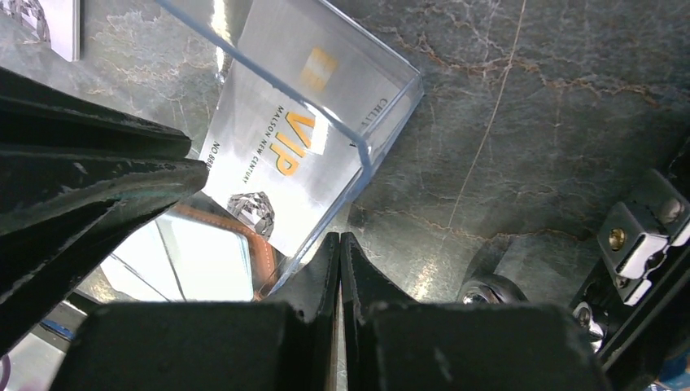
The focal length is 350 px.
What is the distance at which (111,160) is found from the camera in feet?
0.26

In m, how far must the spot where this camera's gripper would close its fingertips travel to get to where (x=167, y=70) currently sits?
0.10

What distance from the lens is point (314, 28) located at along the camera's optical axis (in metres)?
0.10

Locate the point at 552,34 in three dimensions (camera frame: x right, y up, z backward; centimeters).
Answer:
(5.7, 4.4, -9.5)

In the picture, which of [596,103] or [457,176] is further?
[457,176]

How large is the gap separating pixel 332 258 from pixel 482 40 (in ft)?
0.26

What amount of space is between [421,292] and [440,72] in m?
0.10

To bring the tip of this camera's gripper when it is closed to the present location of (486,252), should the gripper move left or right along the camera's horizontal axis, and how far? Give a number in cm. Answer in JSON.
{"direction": "right", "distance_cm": 5.7}

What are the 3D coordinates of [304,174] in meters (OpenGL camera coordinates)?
(-0.014, 0.008, -0.125)

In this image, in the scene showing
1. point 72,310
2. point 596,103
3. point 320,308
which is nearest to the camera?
point 320,308

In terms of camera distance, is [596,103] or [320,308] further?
[596,103]

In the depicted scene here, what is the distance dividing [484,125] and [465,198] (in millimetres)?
28

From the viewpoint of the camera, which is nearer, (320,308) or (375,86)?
(320,308)

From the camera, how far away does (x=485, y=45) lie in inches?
4.02

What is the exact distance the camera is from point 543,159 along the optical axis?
0.367ft

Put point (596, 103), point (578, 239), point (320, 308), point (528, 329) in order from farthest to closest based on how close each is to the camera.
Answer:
1. point (578, 239)
2. point (596, 103)
3. point (320, 308)
4. point (528, 329)

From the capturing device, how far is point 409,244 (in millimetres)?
149

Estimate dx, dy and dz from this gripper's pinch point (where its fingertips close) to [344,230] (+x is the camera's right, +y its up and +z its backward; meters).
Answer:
(0.002, 0.002, -0.009)

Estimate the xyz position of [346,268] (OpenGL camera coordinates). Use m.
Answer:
(0.001, -0.020, -0.100)

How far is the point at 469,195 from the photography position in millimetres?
127

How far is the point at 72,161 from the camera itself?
71 millimetres

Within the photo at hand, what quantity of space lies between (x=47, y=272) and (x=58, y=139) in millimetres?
38

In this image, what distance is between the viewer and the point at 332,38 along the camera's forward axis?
10.5 cm

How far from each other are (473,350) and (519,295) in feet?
0.34

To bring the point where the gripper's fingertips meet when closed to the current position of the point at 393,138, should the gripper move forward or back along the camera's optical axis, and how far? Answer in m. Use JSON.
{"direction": "back", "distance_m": 0.032}

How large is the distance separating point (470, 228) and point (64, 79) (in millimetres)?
208

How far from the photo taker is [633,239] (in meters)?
0.08
